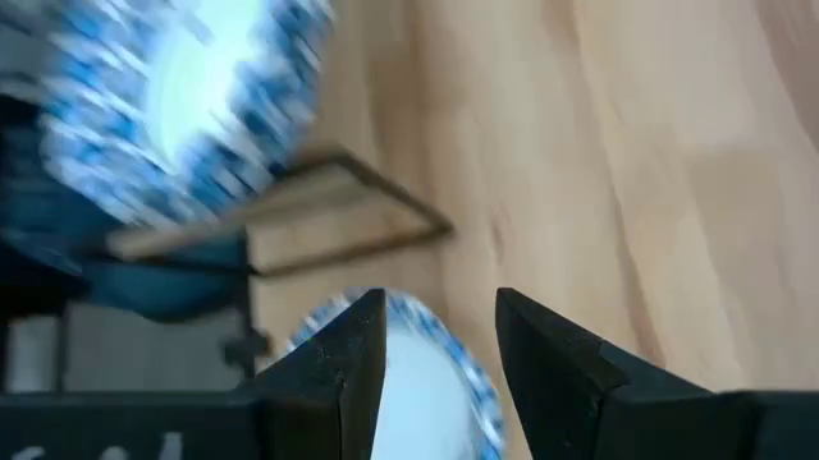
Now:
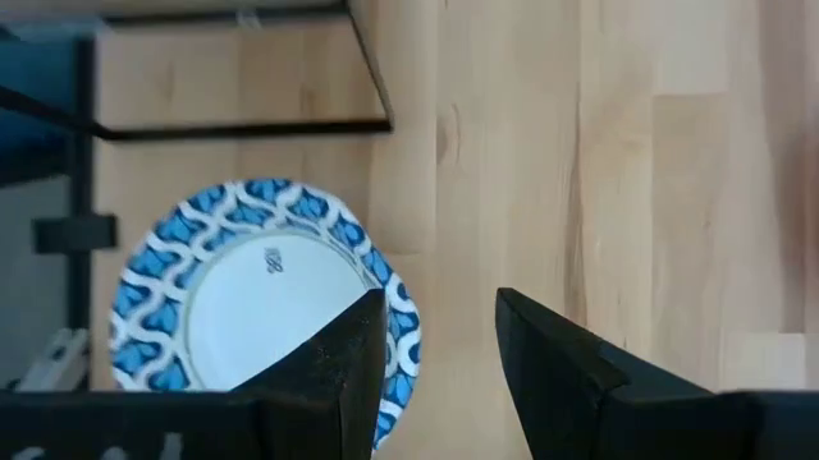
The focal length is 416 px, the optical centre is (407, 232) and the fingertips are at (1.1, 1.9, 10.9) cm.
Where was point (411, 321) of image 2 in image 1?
[489, 396]
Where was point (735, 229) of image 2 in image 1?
out of view
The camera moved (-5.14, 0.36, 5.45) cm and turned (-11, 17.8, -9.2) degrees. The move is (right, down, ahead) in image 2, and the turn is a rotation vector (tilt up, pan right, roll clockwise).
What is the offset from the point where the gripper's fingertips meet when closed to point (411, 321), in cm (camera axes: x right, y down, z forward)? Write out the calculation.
In image 1: (489, 396)
Lens distortion: small
Corrected for the turn = (489, 396) rotated by (11, -17.8, 9.2) degrees = (338, 309)
Parallax in x = 338 - 411 = -73 px
Pixels from centre = 338 - 407 = -69 px
Depth = (focal length · move right - pixels from centre · move ahead) / parallax = (416 · (-5.14) - (-69) · 5.45) / (-73) = (-2138.24 - (-376.05)) / (-73) = -1762.19 / (-73) = 24.1 cm
Right of the camera = (x - centre x) · depth / focal length = (411 - 407) · 24.1 / 416 = 0.2 cm
Down from the camera = (y - centre y) · depth / focal length = (321 - 232) · 24.1 / 416 = 5.2 cm
Offset = (right, down, depth) - fingertips = (0.2, 5.2, 24.1) - (1.1, 1.9, 10.9) = (-0.9, 3.3, 13.2) cm
Between the fingers? no
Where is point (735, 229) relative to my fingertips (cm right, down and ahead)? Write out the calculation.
In image 1: out of view, so can't triangulate
Depth by eye ≈ 26.1 cm
Right of the camera ≈ 20.9 cm
Down from the camera ≈ -0.2 cm
Offset = (right, down, depth) - fingertips = (20.9, -0.2, 26.1) - (1.1, 1.9, 10.9) = (19.8, -2.1, 15.2) cm
Between the fingers? no
